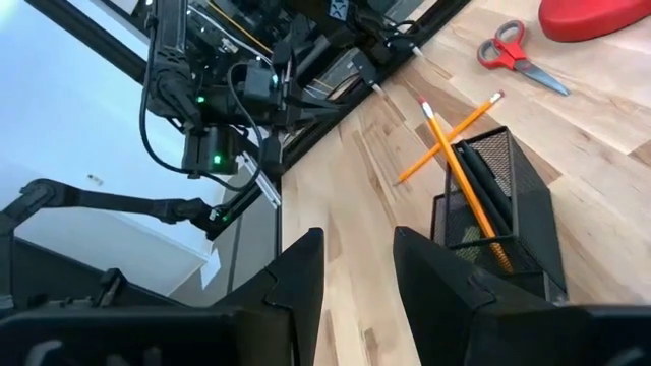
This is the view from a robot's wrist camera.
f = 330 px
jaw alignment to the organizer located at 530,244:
12.6cm to the right, then 6.3cm down
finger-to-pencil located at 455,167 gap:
18.4cm
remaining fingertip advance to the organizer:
10.2cm
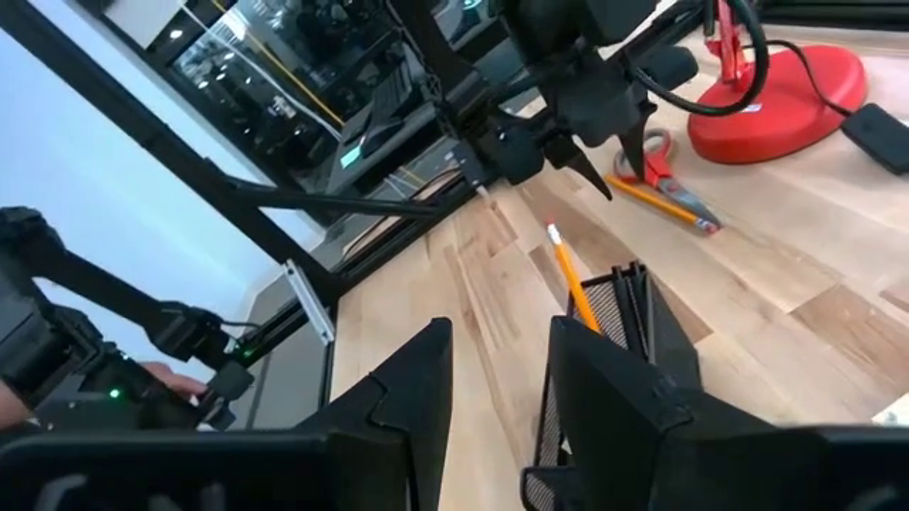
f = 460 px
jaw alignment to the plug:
30.4cm to the right, then 2.4cm up
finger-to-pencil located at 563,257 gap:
21.6cm
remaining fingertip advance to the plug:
27.0cm
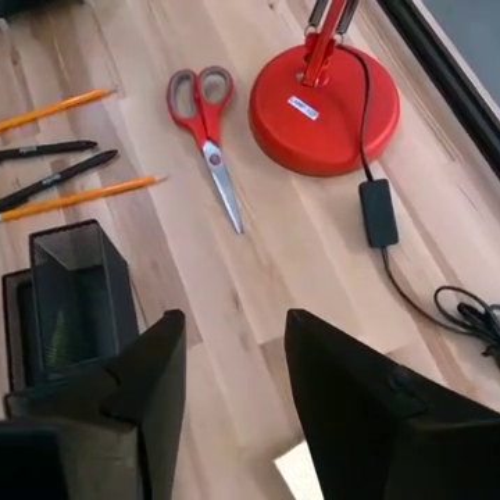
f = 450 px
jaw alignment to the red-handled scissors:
1.0cm to the left, then 4.6cm up
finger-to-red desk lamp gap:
39.4cm
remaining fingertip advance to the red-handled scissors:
40.3cm
